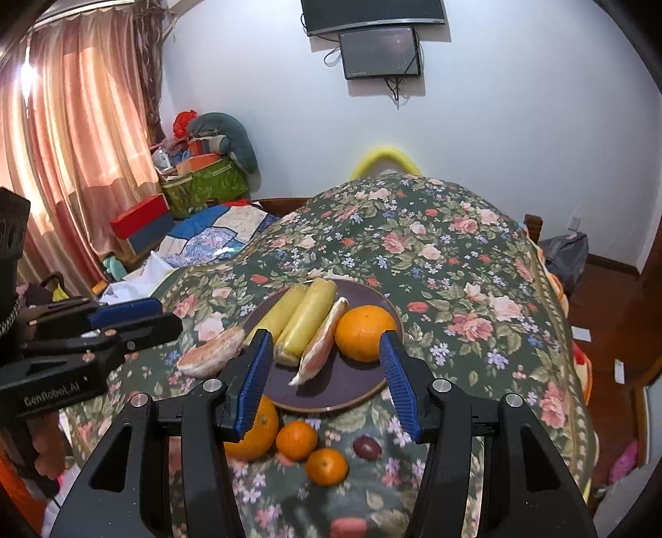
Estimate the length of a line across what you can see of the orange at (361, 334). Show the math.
Actual span ≈ 6.1 cm
Edges: (348, 358), (378, 306)
Span in the image = √((378 - 348)² + (358 - 306)²) = 60 px
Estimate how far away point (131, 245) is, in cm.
87.9
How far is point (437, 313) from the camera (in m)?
0.310
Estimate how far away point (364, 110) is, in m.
1.172
